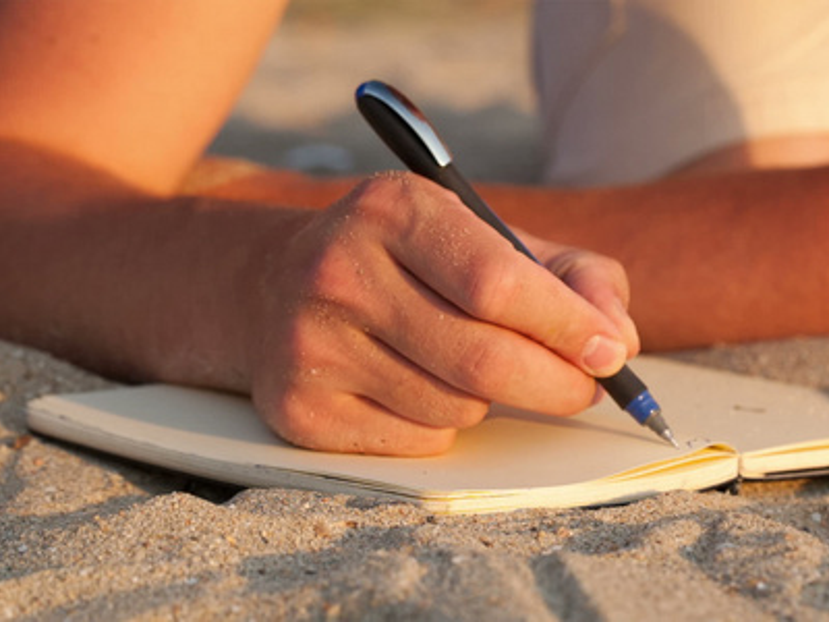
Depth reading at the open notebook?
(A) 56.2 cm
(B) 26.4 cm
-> (A)
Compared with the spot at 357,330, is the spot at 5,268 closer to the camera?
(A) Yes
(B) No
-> (B)
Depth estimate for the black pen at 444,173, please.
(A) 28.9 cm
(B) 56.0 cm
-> (B)
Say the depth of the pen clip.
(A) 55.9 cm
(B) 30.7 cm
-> (A)
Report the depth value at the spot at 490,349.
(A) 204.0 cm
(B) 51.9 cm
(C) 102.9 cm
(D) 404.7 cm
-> (B)
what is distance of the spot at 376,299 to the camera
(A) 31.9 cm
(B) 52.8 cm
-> (B)
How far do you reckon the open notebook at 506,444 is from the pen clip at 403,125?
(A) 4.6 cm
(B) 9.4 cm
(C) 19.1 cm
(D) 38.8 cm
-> (B)
